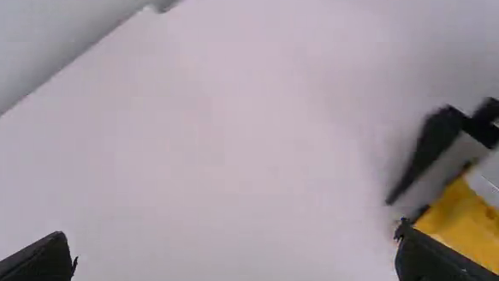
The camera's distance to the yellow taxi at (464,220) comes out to 0.217 meters.
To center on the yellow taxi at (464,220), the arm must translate right.
